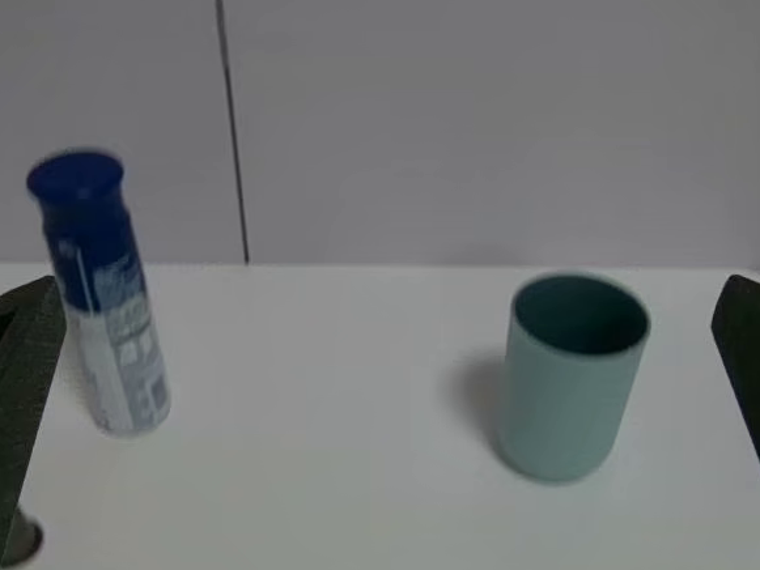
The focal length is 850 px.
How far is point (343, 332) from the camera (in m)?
0.592
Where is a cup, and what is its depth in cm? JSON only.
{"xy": [568, 375], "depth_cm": 42.2}
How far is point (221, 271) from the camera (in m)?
0.650
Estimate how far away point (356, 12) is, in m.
0.518
